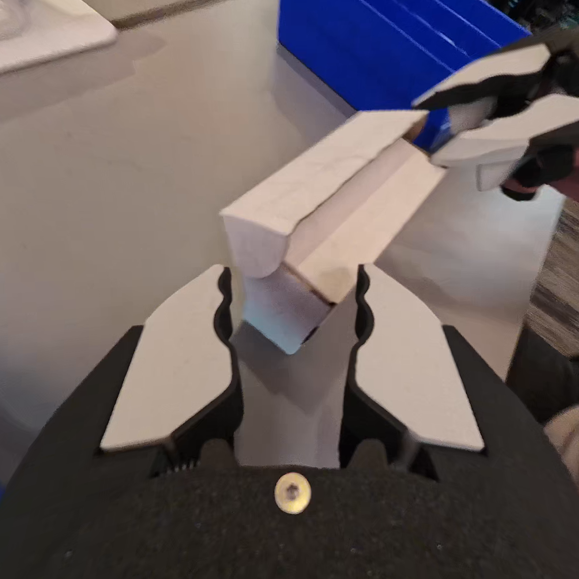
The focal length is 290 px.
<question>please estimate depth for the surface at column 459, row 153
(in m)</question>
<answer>0.199 metres</answer>
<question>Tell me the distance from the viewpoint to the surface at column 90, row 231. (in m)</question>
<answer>0.249 metres</answer>
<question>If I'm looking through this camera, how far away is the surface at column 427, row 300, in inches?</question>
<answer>11.3 inches</answer>
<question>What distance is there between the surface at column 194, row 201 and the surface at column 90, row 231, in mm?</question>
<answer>89 millimetres</answer>
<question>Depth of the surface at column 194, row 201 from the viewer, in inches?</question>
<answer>11.1 inches</answer>
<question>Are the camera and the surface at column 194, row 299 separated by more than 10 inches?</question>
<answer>no</answer>
